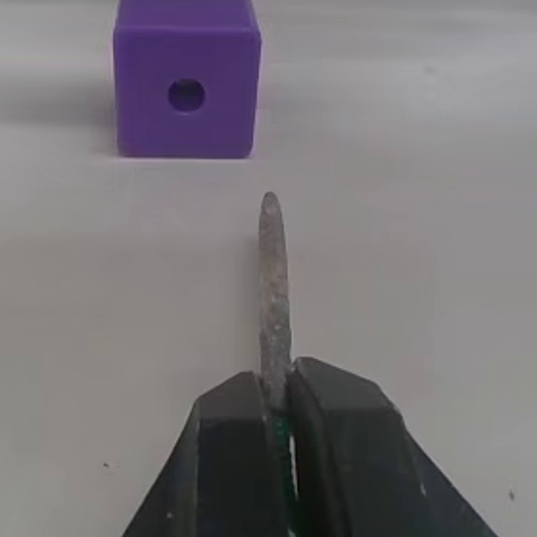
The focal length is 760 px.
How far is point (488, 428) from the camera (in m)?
0.11
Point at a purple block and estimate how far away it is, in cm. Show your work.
Position in the image: (186, 41)
Edges: (116, 67), (257, 67)
Size in the image = 257 − 116 = 141 px
Physical size ≈ 2.8 cm
Distance from the camera = focal length × physical size / size in the image = 760 × 2.8 / 141 = 15.1 cm
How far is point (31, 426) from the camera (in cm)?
11.0
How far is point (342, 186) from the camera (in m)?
0.16
